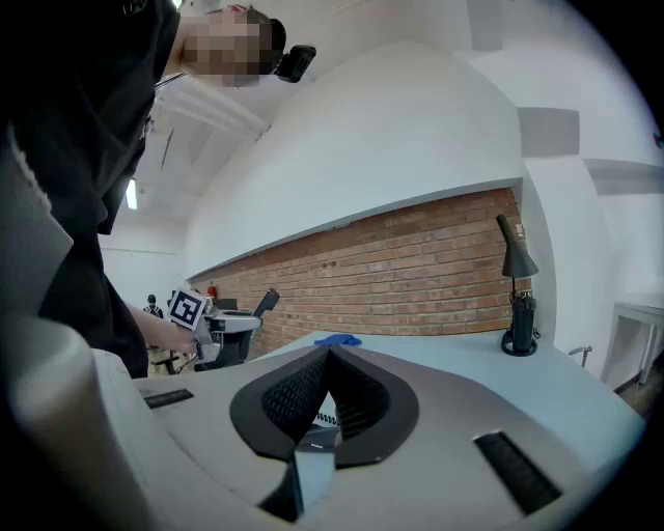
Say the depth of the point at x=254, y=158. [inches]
54 inches
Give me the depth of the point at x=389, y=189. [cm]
69 centimeters
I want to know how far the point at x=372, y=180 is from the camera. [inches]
29 inches
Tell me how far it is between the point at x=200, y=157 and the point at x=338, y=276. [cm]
270 centimeters
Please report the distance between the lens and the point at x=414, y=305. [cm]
73 centimeters
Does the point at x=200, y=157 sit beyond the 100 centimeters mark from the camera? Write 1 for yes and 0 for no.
1
